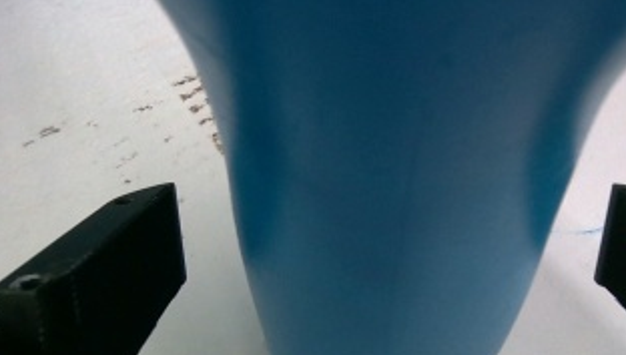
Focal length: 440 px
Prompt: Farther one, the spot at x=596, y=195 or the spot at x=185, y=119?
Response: spot at x=185, y=119

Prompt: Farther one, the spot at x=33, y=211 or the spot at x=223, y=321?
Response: spot at x=33, y=211

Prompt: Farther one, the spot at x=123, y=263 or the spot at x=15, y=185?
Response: spot at x=15, y=185

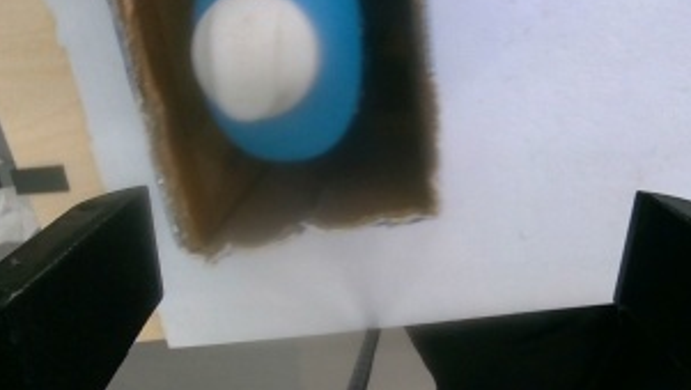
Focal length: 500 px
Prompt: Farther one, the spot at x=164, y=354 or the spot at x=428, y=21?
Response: spot at x=164, y=354

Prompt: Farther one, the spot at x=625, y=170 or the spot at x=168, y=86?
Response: spot at x=625, y=170

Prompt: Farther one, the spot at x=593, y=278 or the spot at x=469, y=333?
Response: spot at x=469, y=333

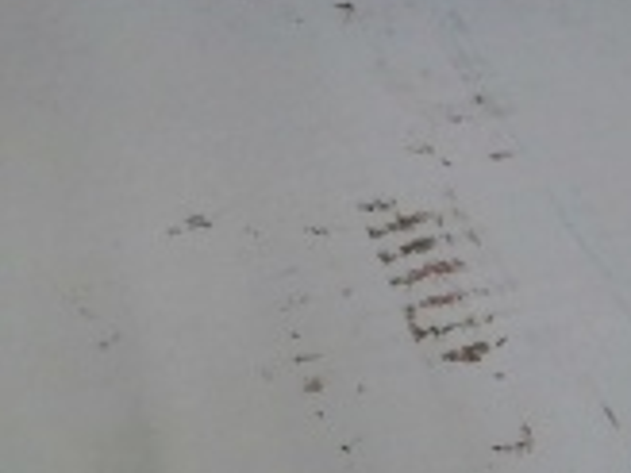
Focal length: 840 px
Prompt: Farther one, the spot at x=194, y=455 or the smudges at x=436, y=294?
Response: smudges at x=436, y=294

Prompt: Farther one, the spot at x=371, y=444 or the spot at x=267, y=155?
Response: spot at x=267, y=155

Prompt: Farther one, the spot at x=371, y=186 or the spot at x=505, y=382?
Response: spot at x=371, y=186

